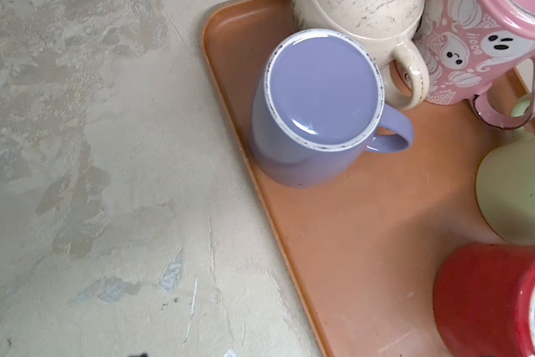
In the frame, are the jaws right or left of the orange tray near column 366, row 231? left
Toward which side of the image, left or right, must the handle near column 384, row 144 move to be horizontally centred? left
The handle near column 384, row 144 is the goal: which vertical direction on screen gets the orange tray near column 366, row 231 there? up
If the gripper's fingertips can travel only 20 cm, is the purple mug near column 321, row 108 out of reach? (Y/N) N
